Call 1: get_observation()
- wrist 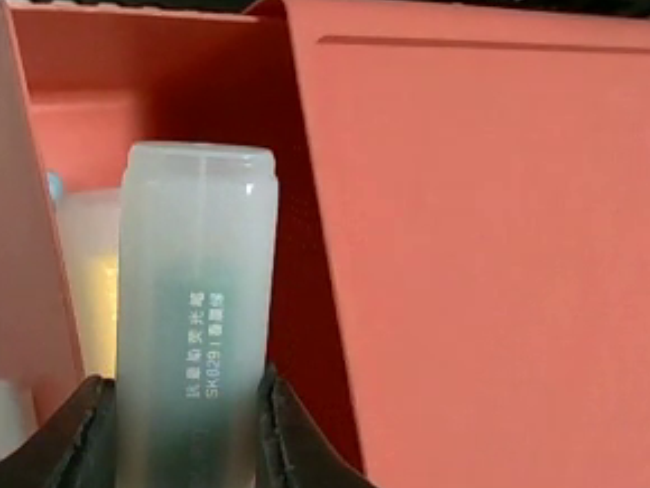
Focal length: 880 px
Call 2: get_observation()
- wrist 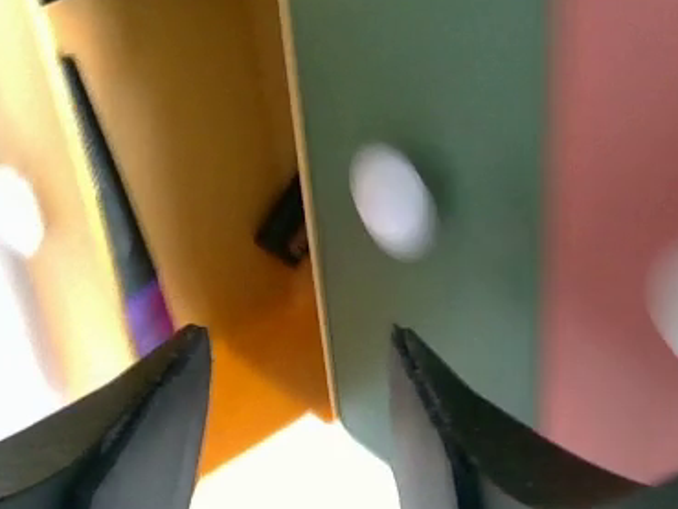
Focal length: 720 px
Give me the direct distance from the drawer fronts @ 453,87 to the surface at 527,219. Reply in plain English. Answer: It comes to 2.9 cm.
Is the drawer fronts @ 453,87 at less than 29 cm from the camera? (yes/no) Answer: yes
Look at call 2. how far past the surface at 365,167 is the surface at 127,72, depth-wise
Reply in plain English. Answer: Roughly 6.7 cm farther from the camera.
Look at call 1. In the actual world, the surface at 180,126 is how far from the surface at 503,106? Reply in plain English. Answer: I'd say 9.4 cm.
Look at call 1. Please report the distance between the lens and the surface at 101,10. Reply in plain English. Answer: Its depth is about 20.2 cm.
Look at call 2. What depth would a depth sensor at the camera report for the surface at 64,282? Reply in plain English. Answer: Roughly 19.5 cm.
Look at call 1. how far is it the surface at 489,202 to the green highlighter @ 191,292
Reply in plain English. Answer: Roughly 14.0 cm in a straight line.
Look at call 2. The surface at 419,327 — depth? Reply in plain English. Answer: 17.2 cm from the camera.
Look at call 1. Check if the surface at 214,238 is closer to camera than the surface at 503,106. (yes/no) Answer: yes
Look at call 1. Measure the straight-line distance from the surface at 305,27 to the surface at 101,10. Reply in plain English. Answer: About 5.1 cm apart.
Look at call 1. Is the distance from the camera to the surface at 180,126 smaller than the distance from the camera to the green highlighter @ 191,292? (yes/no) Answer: no
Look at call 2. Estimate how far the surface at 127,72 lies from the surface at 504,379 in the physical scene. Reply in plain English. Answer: My estimate is 14.9 cm.
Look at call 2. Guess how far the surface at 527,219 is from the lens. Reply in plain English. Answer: Depth: 13.3 cm.
